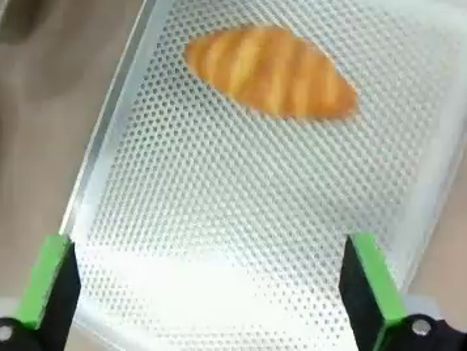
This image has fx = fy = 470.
### Of the golden croissant located at (268,70) and the rectangular metal container located at (213,211), which is a longer way from the camera? Answer in a sentence.
I'd go with the rectangular metal container.

### How long do you think the golden croissant located at (268,70) is? I need it in centimetres. Answer in a sentence.
My estimate is 14.0 centimetres.

### Please work out how wide the golden croissant located at (268,70) is. I need it in centimetres. Answer in a sentence.
It's about 6.6 centimetres across.

